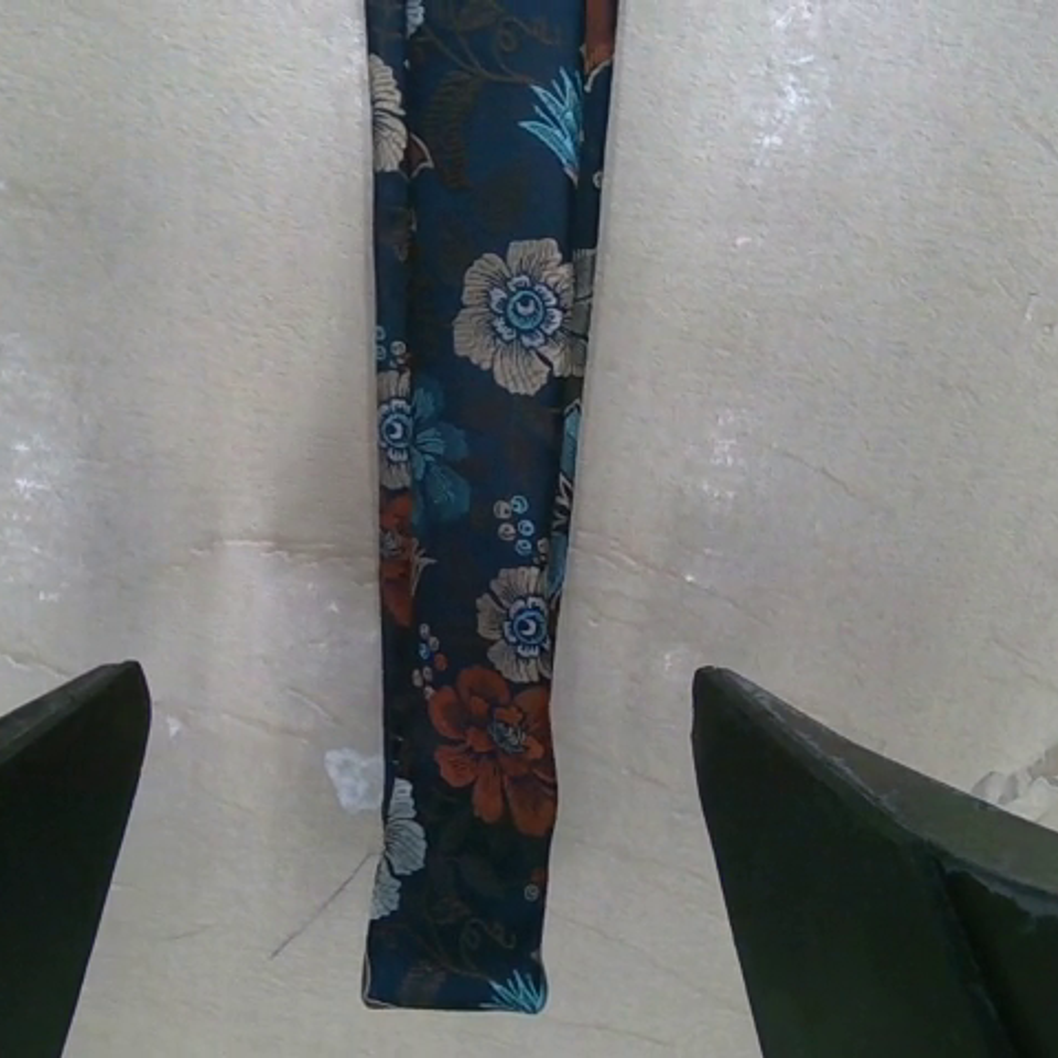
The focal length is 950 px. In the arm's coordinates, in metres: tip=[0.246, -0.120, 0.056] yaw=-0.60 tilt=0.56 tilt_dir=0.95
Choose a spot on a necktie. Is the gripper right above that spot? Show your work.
Necktie: at (488, 67)
Going straight down, the gripper lands at: (422, 613)
Gap right in the image ≈ 0.012 m
Gap up in the image ≈ 0.094 m
Image right, in the arm's axes = (cos(yaw), sin(yaw)) = (cos(-0.60), sin(-0.60)) = (0.825, -0.565)
Image up, in the arm's axes = (-sin(yaw), cos(yaw)) = (0.565, 0.825)
Move = gap right × image right + gap up × image up = 0.012 × (0.825, -0.565) + 0.094 × (0.565, 0.825) = (0.063, 0.071) m
Target = tip + move = (0.246, -0.120) + (0.063, 0.071) = (0.309, -0.049) m
Length of the move = √(0.063² + 0.071²) = 0.095 m
Lined up (within 0.02 m)? 0.095 ≥ 0.02, so no
